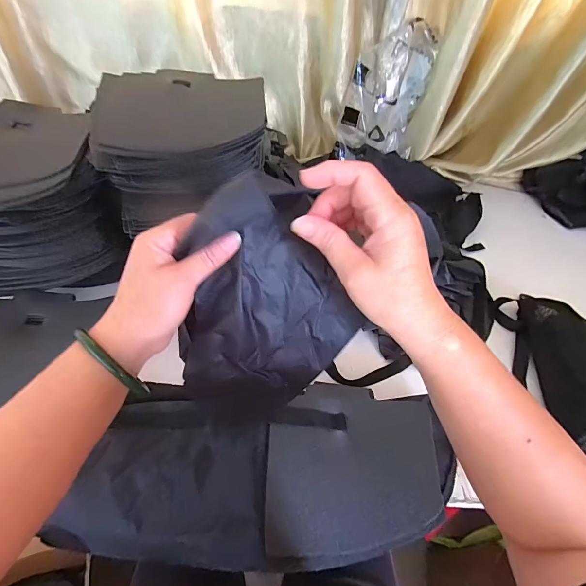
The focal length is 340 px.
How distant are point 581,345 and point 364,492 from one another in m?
0.483

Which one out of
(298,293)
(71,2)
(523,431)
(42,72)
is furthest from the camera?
(42,72)

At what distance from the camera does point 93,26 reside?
0.772 metres

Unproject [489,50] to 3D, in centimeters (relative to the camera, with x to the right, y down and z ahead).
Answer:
(42.6, -52.5, 73.3)

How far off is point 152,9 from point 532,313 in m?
1.031

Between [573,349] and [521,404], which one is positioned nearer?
[521,404]

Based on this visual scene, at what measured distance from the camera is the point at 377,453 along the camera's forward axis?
0.458 m

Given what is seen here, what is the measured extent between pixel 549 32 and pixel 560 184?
0.377 meters

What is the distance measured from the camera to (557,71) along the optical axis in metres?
0.723

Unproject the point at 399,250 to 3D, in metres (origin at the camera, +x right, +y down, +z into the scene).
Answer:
(0.068, -0.027, 0.216)

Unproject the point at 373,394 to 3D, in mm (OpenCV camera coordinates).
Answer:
(120, 152, 510)

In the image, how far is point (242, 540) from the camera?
1.330 feet

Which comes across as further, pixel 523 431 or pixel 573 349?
pixel 573 349

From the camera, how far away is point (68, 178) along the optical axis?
490 millimetres

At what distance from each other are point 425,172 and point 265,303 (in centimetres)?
77.1

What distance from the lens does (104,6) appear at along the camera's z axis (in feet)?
2.445

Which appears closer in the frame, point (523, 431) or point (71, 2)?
point (523, 431)

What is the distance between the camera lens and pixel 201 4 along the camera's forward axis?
0.710 m

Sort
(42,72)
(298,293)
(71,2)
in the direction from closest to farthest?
1. (298,293)
2. (71,2)
3. (42,72)

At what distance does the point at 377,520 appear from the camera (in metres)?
0.427

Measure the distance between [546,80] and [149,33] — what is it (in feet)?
2.971

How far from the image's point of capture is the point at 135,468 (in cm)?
44.0

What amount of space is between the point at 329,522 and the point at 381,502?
69 millimetres
